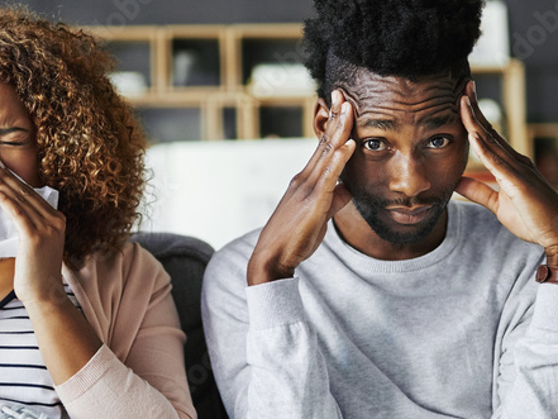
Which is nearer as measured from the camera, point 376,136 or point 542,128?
point 376,136

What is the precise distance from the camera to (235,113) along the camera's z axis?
6257mm

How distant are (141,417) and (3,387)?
0.63ft

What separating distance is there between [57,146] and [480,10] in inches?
24.0

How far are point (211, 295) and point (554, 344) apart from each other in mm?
472

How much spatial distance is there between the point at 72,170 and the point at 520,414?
2.28ft

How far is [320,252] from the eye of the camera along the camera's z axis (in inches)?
57.5

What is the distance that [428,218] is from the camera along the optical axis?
53.7 inches

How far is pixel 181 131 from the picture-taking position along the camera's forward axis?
6311mm

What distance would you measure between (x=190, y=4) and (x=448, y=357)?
17.3ft

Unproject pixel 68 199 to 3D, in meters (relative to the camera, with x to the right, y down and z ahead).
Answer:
(-0.30, -0.01, 1.46)

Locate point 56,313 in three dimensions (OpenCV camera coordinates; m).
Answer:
(-0.29, 0.13, 1.30)

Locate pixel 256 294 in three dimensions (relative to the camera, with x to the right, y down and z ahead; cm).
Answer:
(-3, 11, 130)

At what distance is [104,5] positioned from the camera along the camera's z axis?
6.32 meters

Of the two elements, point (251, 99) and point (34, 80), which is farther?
point (251, 99)

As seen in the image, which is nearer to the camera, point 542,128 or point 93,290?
point 93,290

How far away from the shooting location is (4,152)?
1.37 meters

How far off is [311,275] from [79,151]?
0.38 metres

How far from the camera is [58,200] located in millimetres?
1446

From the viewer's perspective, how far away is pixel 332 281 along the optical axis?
1.44 meters

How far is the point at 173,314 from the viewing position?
4.94 ft
